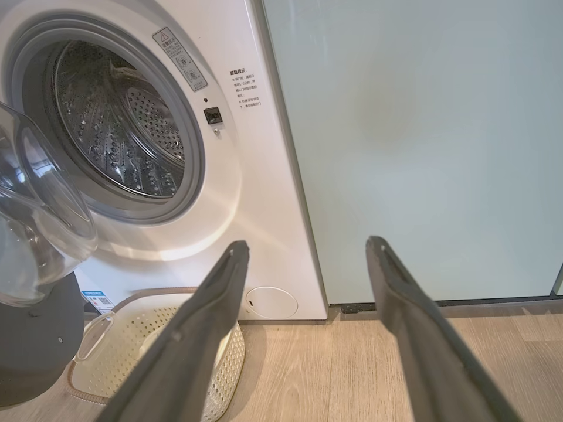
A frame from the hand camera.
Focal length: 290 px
need distance point 88,130 to the basket at 111,352
(A) 8.7 inches
(B) 4.3 inches
(C) 17.4 inches
=> C
Checking: how far is point 288,17 from point 142,63?
(A) 19.0 inches
(B) 12.3 inches
(C) 5.1 inches
(D) 7.9 inches
=> D
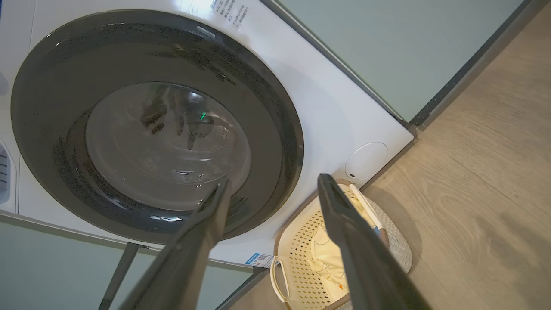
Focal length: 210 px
need distance point 267,51 to the door at 163,137
(A) 6.7 inches
(B) 9.7 inches
(C) 13.9 inches
(D) 20.1 inches
=> B
Checking: how far is point 312,195 from point 408,206?
(A) 8.5 inches
(B) 4.9 inches
=> A
